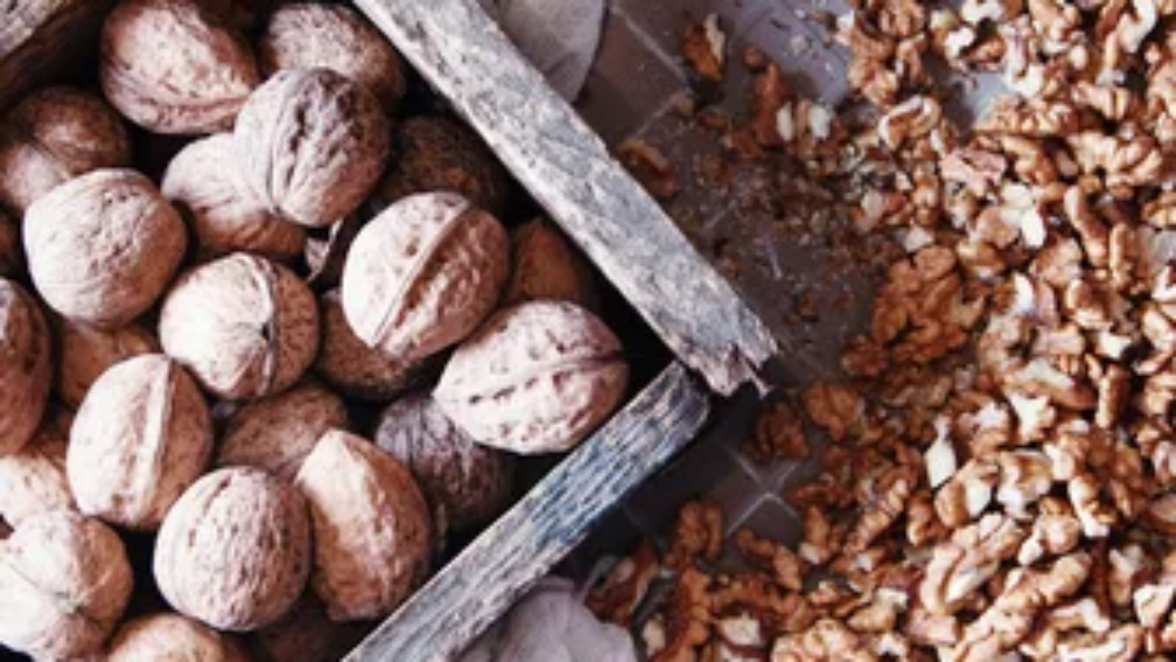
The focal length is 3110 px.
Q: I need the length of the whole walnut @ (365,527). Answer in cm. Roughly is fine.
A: 4 centimeters
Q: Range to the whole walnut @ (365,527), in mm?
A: 676 millimeters
